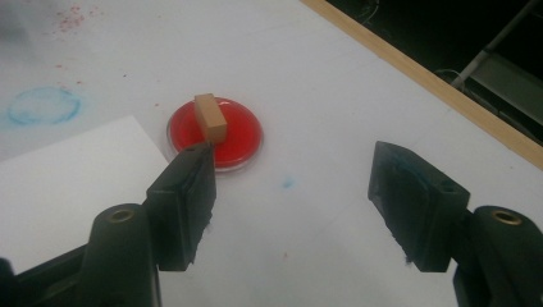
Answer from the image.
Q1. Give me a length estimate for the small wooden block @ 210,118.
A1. 0.041 metres

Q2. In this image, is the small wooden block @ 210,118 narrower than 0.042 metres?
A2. yes

